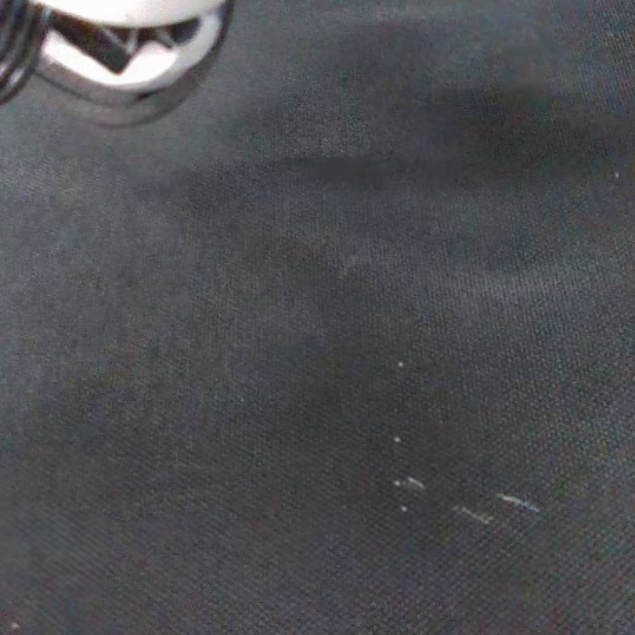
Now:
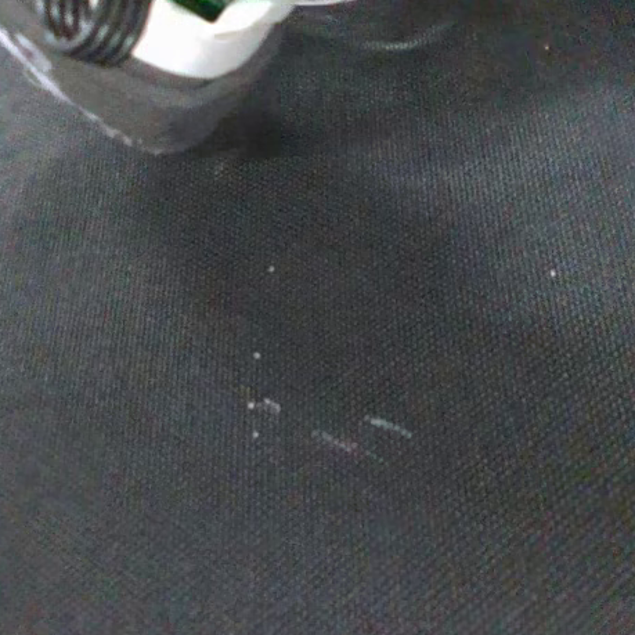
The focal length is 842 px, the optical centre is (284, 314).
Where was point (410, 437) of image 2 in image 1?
[538, 512]
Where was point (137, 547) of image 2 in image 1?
[313, 605]
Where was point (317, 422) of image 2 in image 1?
[456, 498]
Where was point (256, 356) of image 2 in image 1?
[396, 440]
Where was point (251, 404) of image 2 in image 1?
[397, 482]
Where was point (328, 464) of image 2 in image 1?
[470, 534]
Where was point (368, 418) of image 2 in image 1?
[500, 495]
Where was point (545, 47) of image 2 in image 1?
[618, 175]
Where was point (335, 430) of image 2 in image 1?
[472, 506]
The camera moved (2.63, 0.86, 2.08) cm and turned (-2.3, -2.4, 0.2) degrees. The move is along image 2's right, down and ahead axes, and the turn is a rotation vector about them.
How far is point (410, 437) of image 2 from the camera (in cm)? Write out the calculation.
In image 1: (538, 512)
Lens distortion: small
Corrected for the turn = (538, 512) rotated by (2.3, 2.4, -0.2) degrees = (575, 478)
Parallax in x = 575 - 410 = 165 px
Pixels from centre = 575 - 284 = 291 px
Depth = (focal length * move right - pixels from centre * move ahead) / parallax = (842 * 2.63 - 291 * 2.08) / 165 = (2214.46 - 605.28) / 165 = 1609.18 / 165 = 9.8 cm
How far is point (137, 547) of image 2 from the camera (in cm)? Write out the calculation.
In image 1: (313, 605)
Lens distortion: small
Corrected for the turn = (313, 605) rotated by (2.3, 2.4, -0.2) degrees = (349, 568)
Parallax in x = 349 - 137 = 212 px
Pixels from centre = 349 - 284 = 65 px
Depth = (focal length * move right - pixels from centre * move ahead) / parallax = (842 * 2.63 - 65 * 2.08) / 212 = (2214.46 - 135.2) / 212 = 2079.26 / 212 = 9.8 cm
